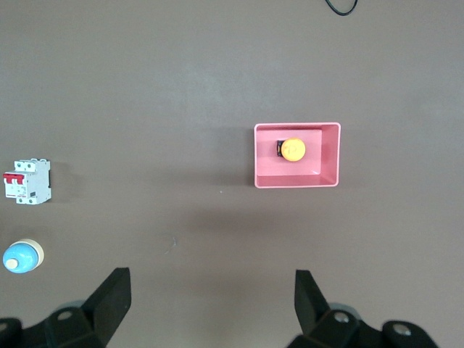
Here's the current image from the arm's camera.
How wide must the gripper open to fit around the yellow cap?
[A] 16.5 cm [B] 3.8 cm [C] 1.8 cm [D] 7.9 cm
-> [B] 3.8 cm
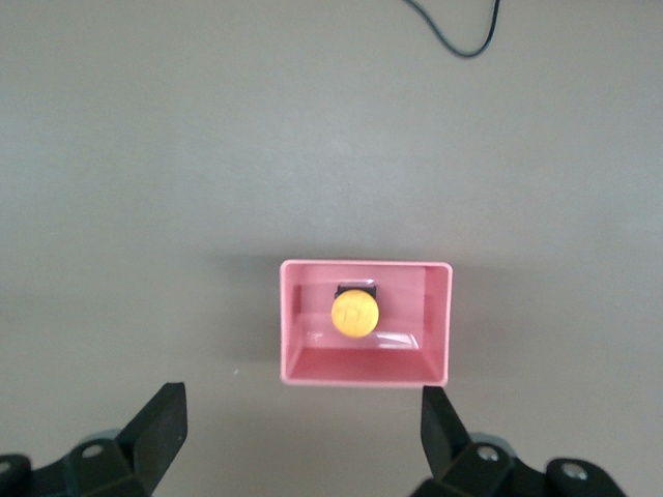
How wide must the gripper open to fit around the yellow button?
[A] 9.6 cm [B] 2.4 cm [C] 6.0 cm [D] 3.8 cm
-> [D] 3.8 cm
